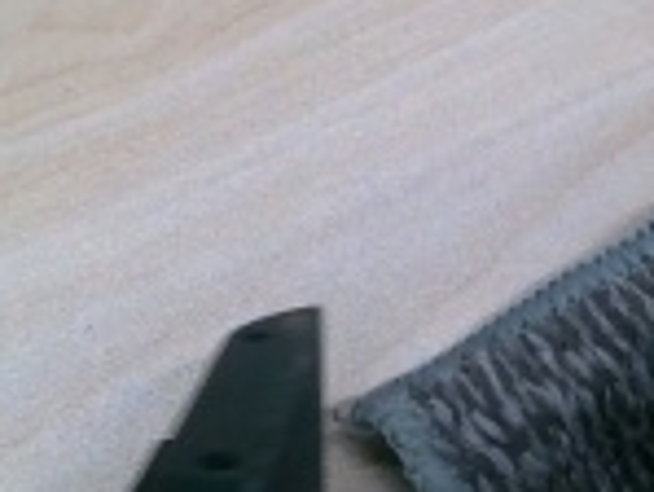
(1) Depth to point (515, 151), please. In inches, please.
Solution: around 5.1 inches
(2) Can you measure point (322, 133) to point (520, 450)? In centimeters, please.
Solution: around 5.8 centimeters
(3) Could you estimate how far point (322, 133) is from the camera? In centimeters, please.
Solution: around 13.2 centimeters
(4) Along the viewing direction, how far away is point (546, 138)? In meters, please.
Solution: around 0.131 meters
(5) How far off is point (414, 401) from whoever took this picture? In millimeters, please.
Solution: around 94 millimeters
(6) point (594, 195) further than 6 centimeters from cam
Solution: yep
